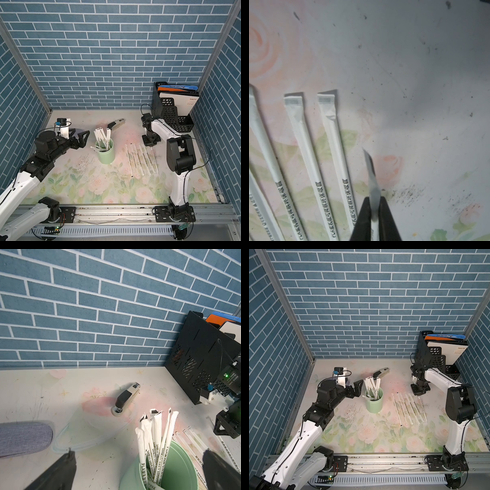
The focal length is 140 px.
Measure the sideways offset of the storage container seen at [173, 468] from the jaws. (Unit: cm) Positive means right. Answer: 6.5
Measure the sideways offset of the grey pouch seen at [1, 440] from the jaws. (Unit: cm) Positive means right. Answer: -29.0
Measure the sideways offset of the stapler seen at [127, 396] from the jaws. (Unit: cm) Use signs: + is right. Answer: -3.6
How far does the grey pouch seen at [1, 440] lie from the point of view of this shot? (Unit: cm) Answer: 28.7
Homework: given the wrist camera view, must the robot's hand move up or down to point directly at the storage container seen at [173, 468]? Answer: down
How much farther forward along the gripper's pointing direction is the storage container seen at [173, 468] than the fingertips? (Unit: cm) Answer: 9.0
